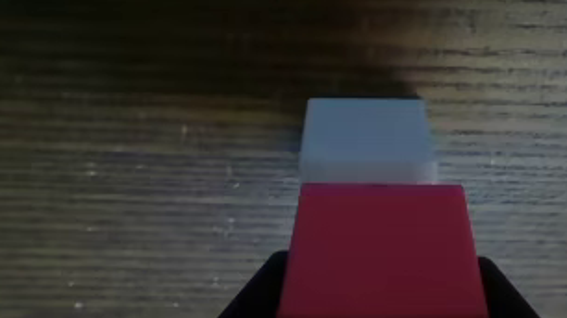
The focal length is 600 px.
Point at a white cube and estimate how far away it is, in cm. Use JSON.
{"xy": [371, 137], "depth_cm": 11.3}
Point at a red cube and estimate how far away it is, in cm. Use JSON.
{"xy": [382, 235], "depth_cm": 8.2}
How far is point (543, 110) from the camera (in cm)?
13.7
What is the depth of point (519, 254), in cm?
15.3
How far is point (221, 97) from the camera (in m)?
0.134
